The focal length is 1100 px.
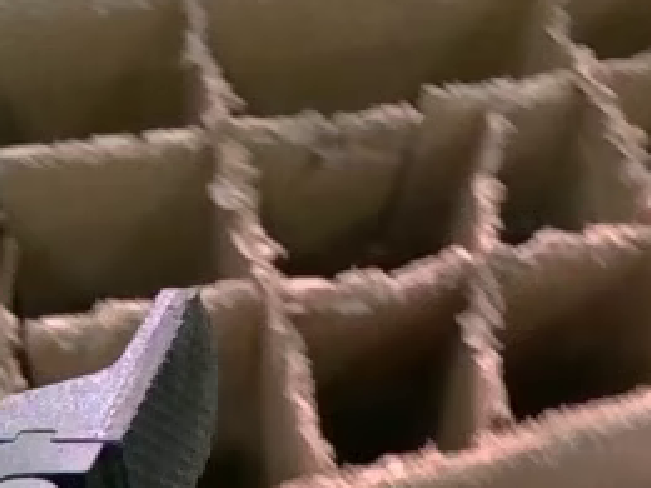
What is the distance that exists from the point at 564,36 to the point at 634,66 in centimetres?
3.7

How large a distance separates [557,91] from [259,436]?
20.8cm

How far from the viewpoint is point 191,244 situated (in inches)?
19.96

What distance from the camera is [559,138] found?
0.523 m

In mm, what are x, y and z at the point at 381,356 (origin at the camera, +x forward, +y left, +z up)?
(473, -26, -49)

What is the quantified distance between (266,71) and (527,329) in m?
0.182

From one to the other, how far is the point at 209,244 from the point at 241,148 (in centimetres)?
5.6

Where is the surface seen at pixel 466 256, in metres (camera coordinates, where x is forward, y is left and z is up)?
(0.448, -0.059, -0.005)

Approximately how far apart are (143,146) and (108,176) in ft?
0.063

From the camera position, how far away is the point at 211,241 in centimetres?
49.2

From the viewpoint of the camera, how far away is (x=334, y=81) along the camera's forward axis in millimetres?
574

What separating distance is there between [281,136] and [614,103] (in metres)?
0.159

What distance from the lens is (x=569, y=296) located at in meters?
0.488

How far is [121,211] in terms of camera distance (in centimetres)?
47.8

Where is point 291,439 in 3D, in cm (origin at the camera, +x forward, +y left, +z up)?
(41.7, 1.1, -7.4)

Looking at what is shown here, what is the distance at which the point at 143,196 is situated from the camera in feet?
1.562

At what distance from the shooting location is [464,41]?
1.885 ft

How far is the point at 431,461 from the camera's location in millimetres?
380
